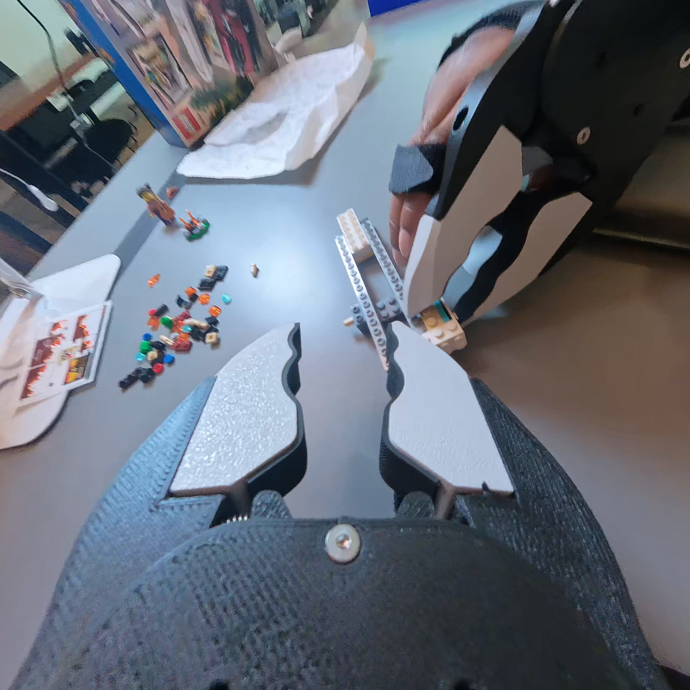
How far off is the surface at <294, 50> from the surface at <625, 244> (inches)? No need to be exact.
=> Around 26 inches.
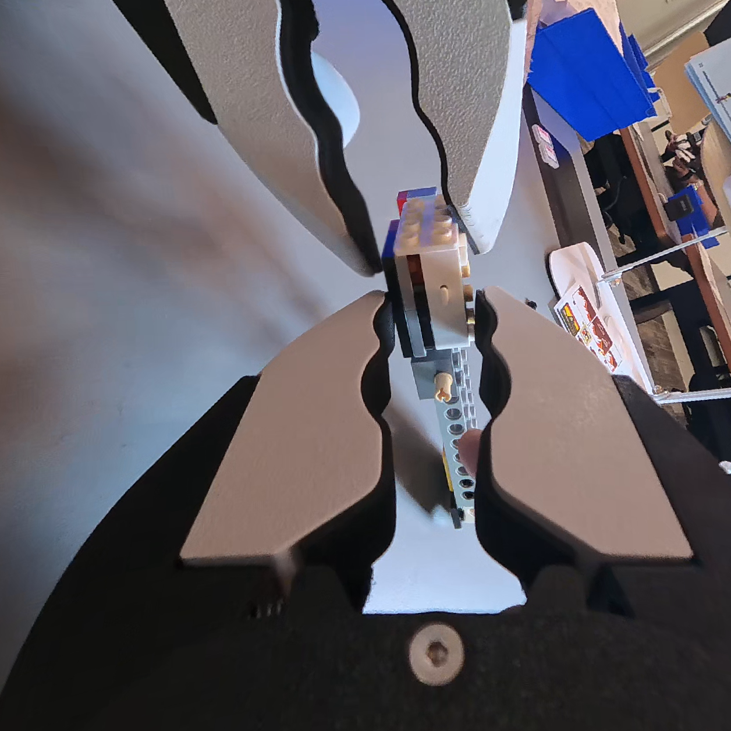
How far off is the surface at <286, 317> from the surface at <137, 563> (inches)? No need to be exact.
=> Around 5 inches.
